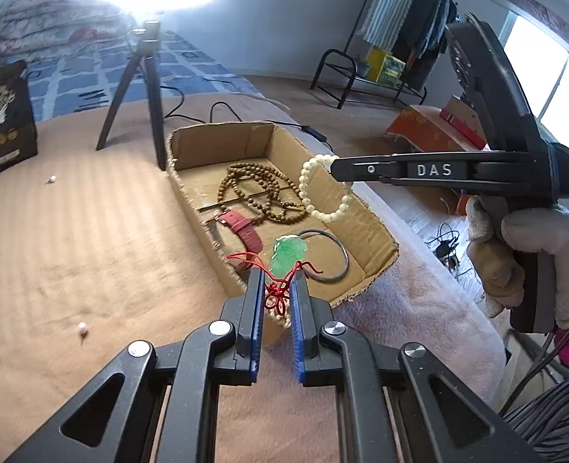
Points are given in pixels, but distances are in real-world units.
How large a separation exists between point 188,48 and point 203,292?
1.01 metres

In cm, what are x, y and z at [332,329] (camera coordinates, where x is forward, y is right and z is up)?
(8.1, 1.6, -3.2)

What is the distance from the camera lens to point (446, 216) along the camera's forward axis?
1159 millimetres

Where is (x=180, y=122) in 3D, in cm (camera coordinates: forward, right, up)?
(40.2, -18.1, 18.7)

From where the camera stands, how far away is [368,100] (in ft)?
6.97

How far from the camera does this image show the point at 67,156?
10.68 inches

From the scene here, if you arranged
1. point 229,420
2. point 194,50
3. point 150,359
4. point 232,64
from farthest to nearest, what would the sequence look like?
1. point 232,64
2. point 194,50
3. point 229,420
4. point 150,359

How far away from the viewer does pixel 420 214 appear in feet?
3.54

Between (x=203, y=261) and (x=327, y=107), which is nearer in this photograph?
(x=203, y=261)

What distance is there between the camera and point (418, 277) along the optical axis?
0.34 meters

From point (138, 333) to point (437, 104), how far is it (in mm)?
3118

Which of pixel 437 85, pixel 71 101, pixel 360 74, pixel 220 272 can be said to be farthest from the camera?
pixel 437 85

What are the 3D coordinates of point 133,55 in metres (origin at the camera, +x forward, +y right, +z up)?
(0.237, -0.193, 0.221)

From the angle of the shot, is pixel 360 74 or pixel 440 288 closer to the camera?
pixel 440 288

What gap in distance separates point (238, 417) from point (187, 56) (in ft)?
3.23

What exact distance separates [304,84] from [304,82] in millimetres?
53

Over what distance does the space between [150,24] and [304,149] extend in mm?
265

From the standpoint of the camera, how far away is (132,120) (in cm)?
37.0

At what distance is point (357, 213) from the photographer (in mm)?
298

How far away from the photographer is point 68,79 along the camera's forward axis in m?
0.43

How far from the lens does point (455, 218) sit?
1.17 meters

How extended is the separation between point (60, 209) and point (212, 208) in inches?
7.53

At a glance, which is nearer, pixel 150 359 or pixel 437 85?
pixel 150 359
